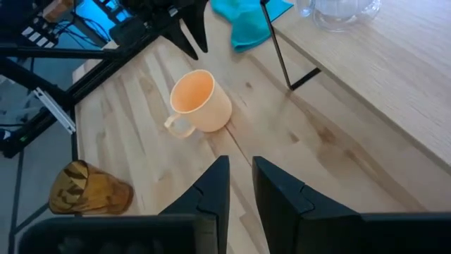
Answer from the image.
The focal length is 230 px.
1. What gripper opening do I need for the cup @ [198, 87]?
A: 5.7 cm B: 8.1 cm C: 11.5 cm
C
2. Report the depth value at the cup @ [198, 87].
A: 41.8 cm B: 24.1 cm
A
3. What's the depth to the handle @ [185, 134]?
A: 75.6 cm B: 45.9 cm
B
